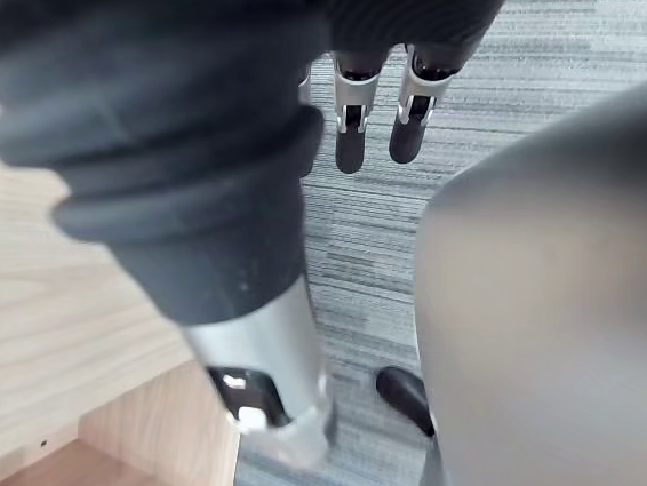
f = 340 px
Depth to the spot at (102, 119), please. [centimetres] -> I'd estimate 4.1 centimetres.
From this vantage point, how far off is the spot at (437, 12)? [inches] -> It's roughly 2.5 inches from the lens.
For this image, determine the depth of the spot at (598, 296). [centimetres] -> Approximately 8.6 centimetres.
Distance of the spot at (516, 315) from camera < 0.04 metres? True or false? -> False
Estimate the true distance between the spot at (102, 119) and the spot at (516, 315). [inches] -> Close to 3.2 inches.
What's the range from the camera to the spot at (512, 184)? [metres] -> Somewhere near 0.079 metres.
